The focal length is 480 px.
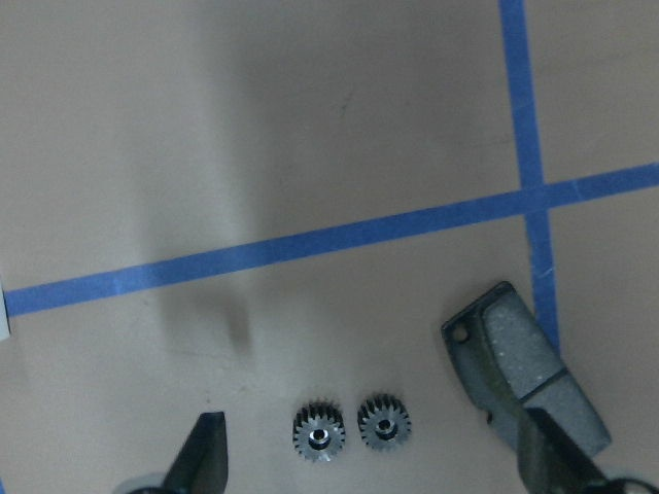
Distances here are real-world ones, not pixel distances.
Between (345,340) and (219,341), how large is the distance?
52mm

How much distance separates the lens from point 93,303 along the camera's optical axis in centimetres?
18.8

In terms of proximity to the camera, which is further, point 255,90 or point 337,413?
point 337,413

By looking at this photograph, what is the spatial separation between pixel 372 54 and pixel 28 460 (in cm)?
21.5

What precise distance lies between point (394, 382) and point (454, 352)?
29mm

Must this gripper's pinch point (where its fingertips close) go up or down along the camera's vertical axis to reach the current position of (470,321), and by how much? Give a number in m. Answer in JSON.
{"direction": "up", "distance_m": 0.027}

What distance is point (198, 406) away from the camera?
199 mm

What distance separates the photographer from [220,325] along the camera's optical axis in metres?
0.20

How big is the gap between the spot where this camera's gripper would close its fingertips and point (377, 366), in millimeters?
45

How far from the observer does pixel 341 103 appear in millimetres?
185

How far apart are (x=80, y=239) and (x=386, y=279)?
12.1cm

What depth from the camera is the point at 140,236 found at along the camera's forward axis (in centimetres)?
18.6

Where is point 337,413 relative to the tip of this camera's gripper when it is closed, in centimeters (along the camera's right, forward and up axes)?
(-1.0, 4.4, -1.3)

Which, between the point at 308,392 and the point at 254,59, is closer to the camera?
the point at 254,59

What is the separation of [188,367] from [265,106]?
0.11 meters

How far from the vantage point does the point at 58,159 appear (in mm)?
179

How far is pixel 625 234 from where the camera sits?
20.4 cm

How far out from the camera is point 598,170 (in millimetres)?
199

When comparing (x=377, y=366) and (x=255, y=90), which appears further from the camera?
(x=377, y=366)

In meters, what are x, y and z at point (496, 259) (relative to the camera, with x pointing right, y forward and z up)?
(0.069, 0.201, -0.005)

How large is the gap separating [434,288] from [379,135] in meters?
0.07

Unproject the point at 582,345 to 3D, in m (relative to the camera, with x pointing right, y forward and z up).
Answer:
(0.111, 0.211, -0.043)

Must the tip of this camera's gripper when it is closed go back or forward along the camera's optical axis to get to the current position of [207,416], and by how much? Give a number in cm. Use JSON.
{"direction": "back", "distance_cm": 2.0}

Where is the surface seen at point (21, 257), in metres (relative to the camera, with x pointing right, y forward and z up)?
(-0.120, 0.183, -0.003)

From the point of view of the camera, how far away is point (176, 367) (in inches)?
7.71
